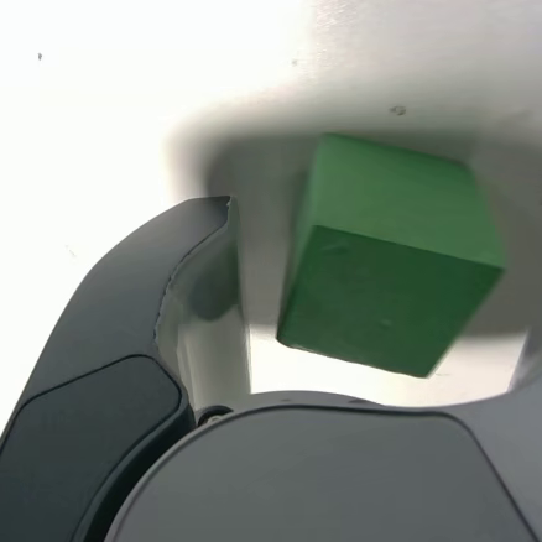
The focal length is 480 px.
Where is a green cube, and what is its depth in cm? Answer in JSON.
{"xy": [399, 258], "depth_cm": 9.5}
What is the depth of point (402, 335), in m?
0.11
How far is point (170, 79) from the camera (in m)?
0.12
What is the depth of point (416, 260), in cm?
9.5
